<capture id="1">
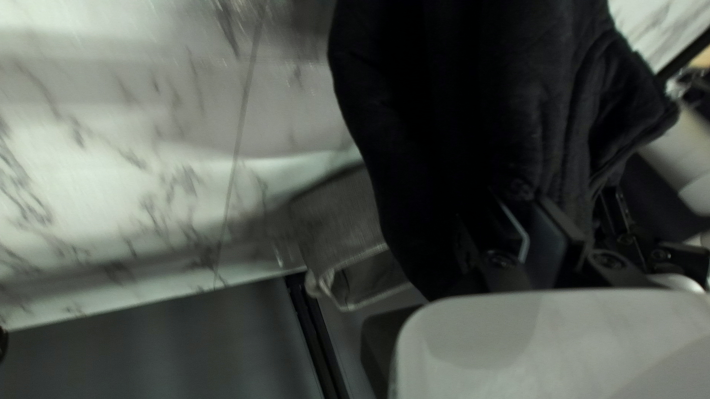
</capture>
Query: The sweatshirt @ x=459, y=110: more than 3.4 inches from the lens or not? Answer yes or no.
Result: Yes
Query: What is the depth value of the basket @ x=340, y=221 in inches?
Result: 18.4 inches
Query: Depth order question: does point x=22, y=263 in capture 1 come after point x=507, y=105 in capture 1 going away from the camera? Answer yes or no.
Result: Yes
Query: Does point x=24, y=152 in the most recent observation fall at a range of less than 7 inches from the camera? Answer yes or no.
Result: No
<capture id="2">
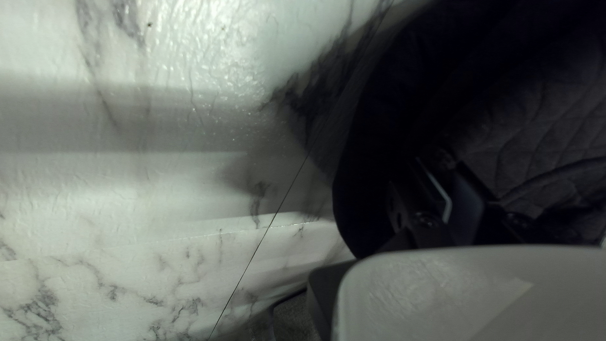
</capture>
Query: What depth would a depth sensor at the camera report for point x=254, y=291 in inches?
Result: 17.0 inches
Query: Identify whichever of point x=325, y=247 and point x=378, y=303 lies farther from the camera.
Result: Point x=325, y=247
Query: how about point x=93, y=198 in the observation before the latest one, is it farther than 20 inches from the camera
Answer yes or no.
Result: No
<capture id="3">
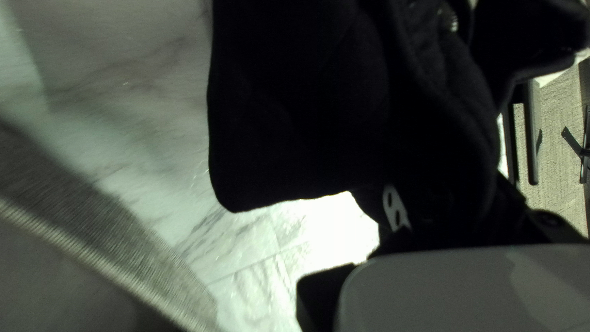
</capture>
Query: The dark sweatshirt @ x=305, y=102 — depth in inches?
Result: 4.4 inches
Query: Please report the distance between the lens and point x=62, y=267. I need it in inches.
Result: 10.3 inches
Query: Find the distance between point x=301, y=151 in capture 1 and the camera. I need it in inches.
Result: 17.2 inches
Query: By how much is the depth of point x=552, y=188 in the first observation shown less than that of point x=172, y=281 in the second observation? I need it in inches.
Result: 6.6 inches
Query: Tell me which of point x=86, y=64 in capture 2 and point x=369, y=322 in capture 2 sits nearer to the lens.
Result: Point x=369, y=322 in capture 2
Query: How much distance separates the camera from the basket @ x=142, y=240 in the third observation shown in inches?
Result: 8.2 inches
